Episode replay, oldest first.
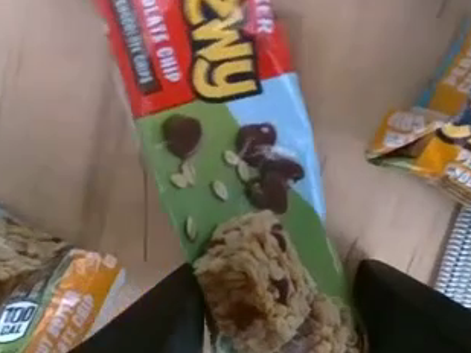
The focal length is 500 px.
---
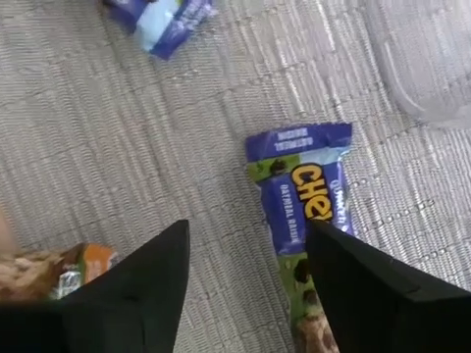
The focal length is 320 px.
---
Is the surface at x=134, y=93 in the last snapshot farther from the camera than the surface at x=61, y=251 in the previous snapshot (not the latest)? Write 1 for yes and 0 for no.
1
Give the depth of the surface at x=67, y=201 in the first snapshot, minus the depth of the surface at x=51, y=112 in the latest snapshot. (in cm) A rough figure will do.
-2cm.
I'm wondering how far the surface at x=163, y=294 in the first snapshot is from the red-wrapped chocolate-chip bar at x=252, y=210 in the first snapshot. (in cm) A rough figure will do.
2cm.
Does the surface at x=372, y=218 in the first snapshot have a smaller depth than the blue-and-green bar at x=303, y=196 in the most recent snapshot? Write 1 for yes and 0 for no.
1
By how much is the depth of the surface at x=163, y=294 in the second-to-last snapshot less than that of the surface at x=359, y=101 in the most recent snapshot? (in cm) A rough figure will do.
6cm.
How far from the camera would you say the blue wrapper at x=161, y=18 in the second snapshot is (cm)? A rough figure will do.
12cm.
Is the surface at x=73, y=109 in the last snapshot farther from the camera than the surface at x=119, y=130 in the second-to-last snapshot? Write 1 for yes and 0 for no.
1
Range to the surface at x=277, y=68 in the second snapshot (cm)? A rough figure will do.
14cm.
